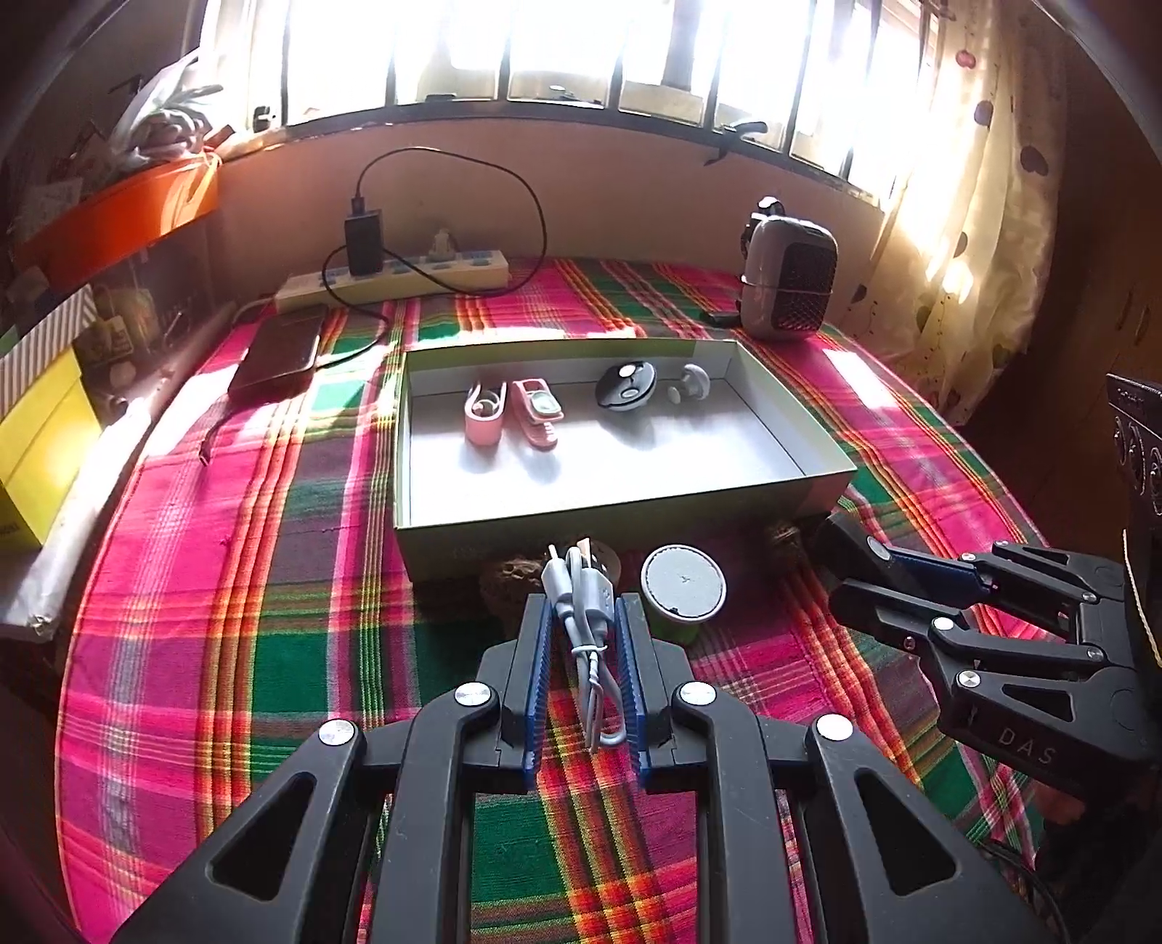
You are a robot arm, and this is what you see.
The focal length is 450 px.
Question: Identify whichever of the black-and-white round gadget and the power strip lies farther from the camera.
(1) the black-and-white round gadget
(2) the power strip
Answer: 2

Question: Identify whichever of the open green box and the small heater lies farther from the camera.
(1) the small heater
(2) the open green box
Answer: 1

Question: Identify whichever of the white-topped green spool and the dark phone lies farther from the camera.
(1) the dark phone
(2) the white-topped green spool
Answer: 1

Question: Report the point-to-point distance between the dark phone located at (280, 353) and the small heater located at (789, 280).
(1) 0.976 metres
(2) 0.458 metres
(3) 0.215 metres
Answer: 2

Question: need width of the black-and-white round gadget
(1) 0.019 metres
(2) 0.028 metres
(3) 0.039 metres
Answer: 3

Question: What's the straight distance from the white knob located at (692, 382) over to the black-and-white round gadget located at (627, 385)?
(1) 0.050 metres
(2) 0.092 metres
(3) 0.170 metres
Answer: 1

